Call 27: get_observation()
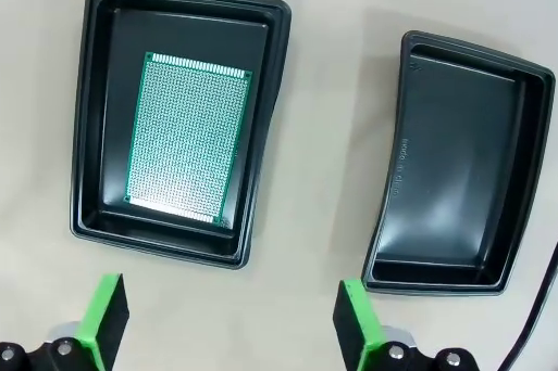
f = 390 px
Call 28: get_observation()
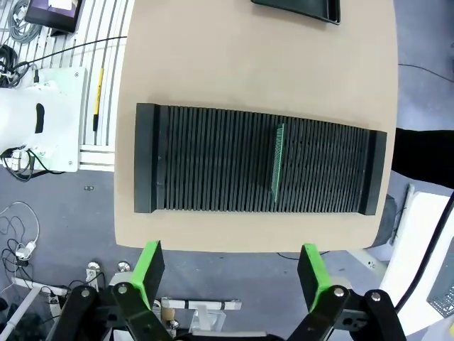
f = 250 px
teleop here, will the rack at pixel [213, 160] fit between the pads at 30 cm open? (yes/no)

Yes

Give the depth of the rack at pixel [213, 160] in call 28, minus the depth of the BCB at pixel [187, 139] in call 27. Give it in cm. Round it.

14 cm

